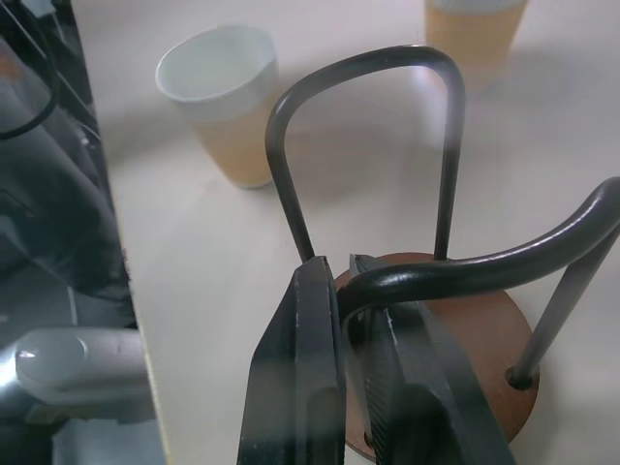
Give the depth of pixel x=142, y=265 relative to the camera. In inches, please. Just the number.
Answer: 10
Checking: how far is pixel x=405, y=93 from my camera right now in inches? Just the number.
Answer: 12
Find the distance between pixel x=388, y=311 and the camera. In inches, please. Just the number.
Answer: 3
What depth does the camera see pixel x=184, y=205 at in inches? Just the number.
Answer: 11
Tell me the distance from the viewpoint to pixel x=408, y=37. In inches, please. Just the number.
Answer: 13
